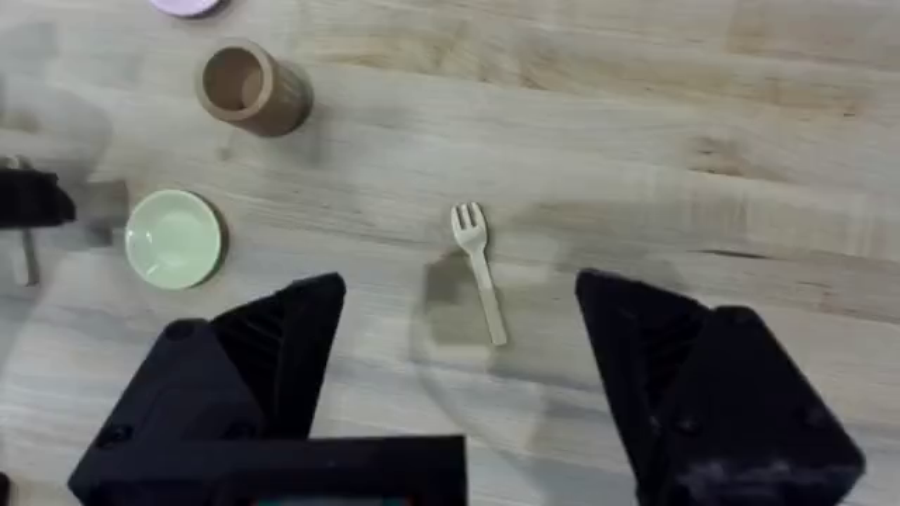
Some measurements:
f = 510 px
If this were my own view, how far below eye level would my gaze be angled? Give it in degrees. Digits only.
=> 85
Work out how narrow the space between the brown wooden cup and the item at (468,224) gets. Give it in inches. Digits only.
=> 5
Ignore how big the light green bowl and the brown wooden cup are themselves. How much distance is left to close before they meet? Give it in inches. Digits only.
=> 3
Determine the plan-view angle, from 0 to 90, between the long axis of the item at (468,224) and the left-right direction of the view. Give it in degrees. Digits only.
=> 70
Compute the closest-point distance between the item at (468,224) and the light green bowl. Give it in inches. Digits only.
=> 7
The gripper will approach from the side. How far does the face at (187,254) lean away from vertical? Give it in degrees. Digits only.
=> 84
